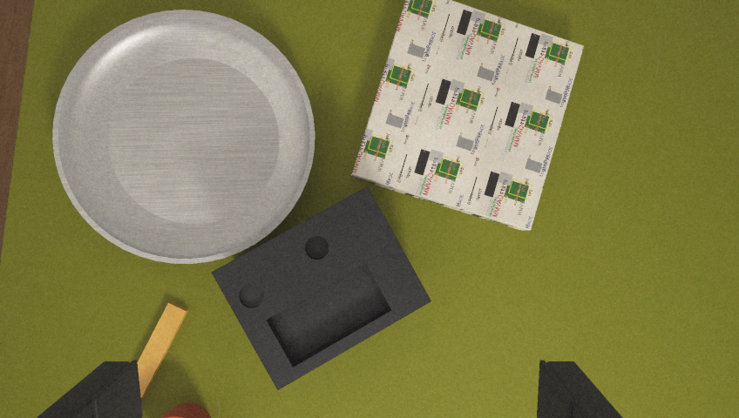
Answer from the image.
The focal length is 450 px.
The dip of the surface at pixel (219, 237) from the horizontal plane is 25 degrees.
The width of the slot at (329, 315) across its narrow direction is 4 cm.
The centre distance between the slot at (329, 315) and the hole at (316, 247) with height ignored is 5 cm.
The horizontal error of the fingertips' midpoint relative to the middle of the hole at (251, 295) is 6 cm.
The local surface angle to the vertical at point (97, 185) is 64 degrees.
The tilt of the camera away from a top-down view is 4 degrees.
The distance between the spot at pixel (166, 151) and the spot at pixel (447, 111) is 23 cm.
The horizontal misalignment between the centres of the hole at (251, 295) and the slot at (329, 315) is 5 cm.
